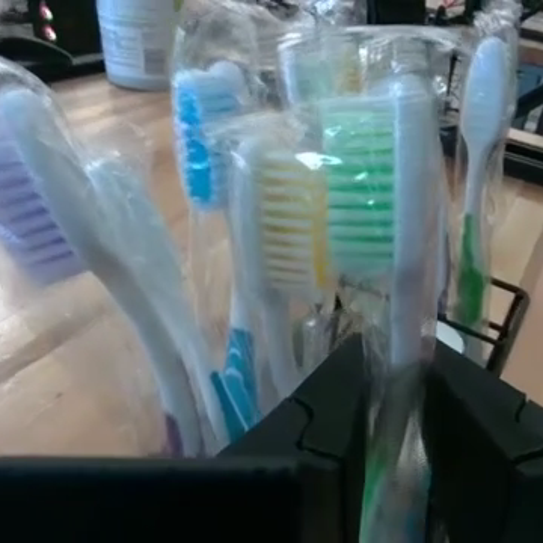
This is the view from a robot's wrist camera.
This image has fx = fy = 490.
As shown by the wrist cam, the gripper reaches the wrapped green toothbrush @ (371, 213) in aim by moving up.
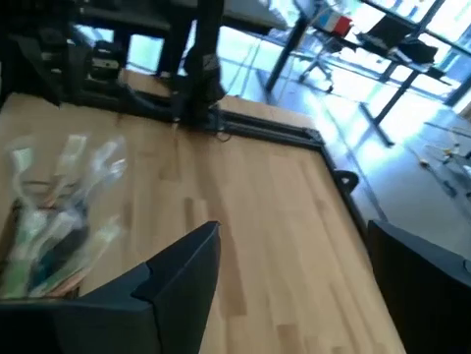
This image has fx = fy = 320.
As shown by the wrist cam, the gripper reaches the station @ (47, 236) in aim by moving down.
